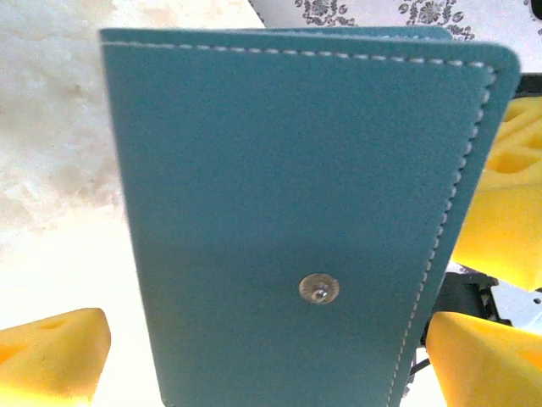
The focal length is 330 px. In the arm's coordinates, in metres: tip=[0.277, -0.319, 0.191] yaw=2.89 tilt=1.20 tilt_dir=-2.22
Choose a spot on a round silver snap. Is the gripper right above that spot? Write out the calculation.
Round silver snap: at (318, 288)
Spot straight below the gripper: (268, 328)
Offset right in the picture ≈ -0.005 m (measured parallel to the ground, though from here the point appears right of the landing spot)
Offset up in the picture ≈ 0.004 m
Picture right, in the arm's axes = (cos(yaw), sin(yaw)) = (cos(2.89), sin(2.89)) = (-0.969, 0.249)
Picture up, in the arm's axes = (-sin(yaw), cos(yaw)) = (-0.249, -0.969)
Move = offset right · picture right + offset up · picture up = -0.005 · (-0.969, 0.249) + 0.004 · (-0.249, -0.969) = (0.004, -0.005) m
Goal = tip + move = (0.277, -0.319) + (0.004, -0.005) = (0.281, -0.324) m
Length of the move = √(0.004² + (-0.005)²) = 0.006 m
Lined up (within 0.02 m)? 0.006 < 0.02, so yes
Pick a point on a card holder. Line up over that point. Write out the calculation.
Card holder: at (301, 165)
Spot straight below the gripper: (268, 328)
Offset right in the picture ≈ -0.028 m (measured parallel to the ground, though from here the point appears right of the landing spot)
Offset up in the picture ≈ 0.020 m
Picture right, in the arm's axes = (cos(yaw), sin(yaw)) = (cos(2.89), sin(2.89)) = (-0.969, 0.249)
Picture up, in the arm's axes = (-sin(yaw), cos(yaw)) = (-0.249, -0.969)
Move = offset right · picture right + offset up · picture up = -0.028 · (-0.969, 0.249) + 0.020 · (-0.249, -0.969) = (0.022, -0.026) m
Goal = tip + move = (0.277, -0.319) + (0.022, -0.026) = (0.299, -0.345) m
Length of the move = √(0.022² + (-0.026)²) = 0.034 m
Lined up already (within 0.02 m)? 0.034 ≥ 0.02, so no
